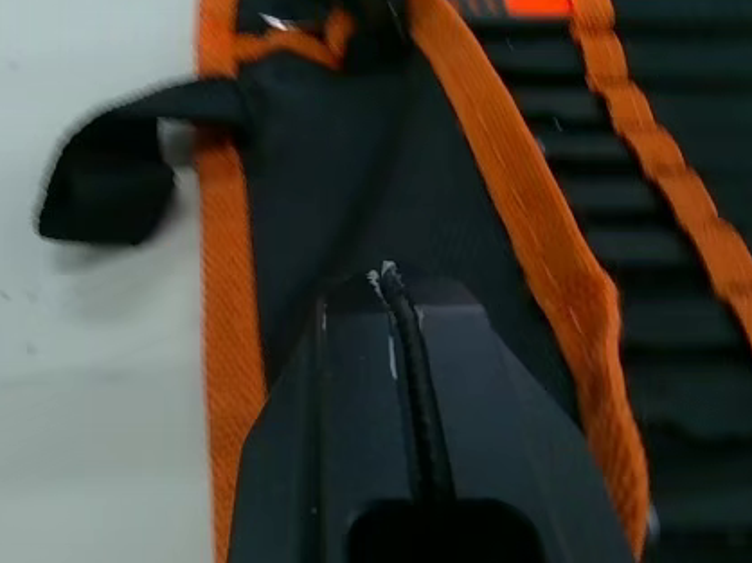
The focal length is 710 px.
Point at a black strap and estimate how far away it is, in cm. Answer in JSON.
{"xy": [108, 191], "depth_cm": 12.6}
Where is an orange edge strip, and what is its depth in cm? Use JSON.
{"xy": [232, 358], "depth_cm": 11.7}
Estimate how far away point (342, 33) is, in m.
0.160
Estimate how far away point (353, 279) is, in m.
0.097
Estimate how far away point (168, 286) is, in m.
0.126
